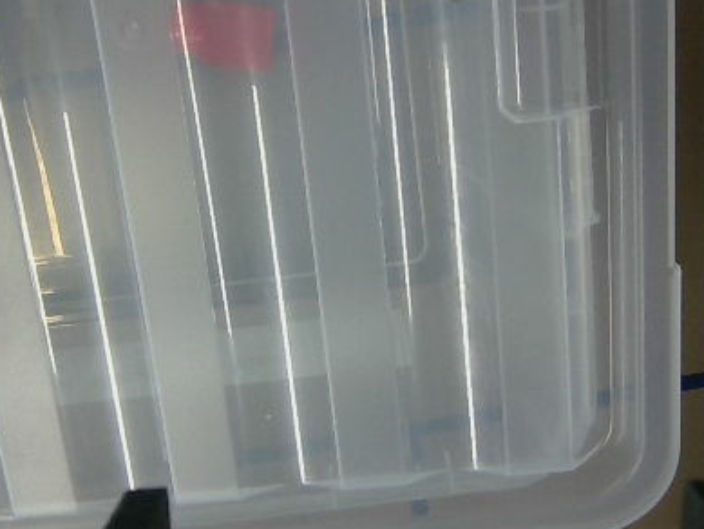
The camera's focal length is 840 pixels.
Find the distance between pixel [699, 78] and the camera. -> Roughly 0.445 m.
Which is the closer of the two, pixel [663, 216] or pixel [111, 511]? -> Should be pixel [663, 216].
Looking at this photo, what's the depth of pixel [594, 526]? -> Approximately 0.309 m.
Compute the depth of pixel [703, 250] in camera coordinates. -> Estimated at 0.476 m.
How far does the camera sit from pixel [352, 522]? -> It's roughly 0.323 m from the lens.
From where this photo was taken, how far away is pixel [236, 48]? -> The camera is 0.347 m from pixel [236, 48].
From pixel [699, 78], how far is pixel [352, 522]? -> Roughly 0.297 m in a straight line.
